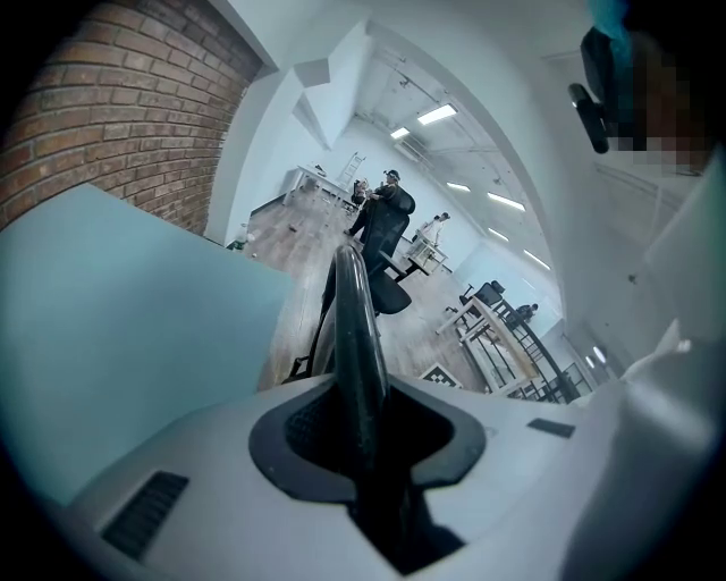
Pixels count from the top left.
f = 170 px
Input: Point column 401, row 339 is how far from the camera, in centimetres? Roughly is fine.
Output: 186
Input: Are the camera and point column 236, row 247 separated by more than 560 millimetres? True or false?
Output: true
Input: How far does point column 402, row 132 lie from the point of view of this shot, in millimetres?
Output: 3665
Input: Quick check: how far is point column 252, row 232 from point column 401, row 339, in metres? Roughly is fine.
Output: 2.10
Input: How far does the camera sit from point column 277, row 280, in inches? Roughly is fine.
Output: 14
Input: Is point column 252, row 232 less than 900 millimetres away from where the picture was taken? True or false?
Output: false
